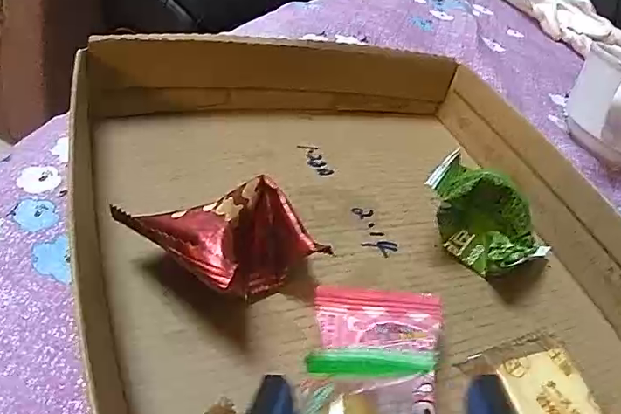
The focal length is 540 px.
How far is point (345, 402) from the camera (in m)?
0.134
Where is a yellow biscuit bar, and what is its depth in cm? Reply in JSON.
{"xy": [551, 400], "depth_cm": 16.5}
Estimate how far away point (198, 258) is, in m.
0.141
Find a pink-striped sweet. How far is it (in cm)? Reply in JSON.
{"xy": [381, 326], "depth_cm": 16.2}
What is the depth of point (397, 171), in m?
0.255
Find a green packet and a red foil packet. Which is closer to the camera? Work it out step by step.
Green packet: pixel (486, 224), depth ≈ 21.2 cm
Red foil packet: pixel (228, 237), depth ≈ 15.0 cm
Comparison: 15.0 < 21.2
Answer: red foil packet
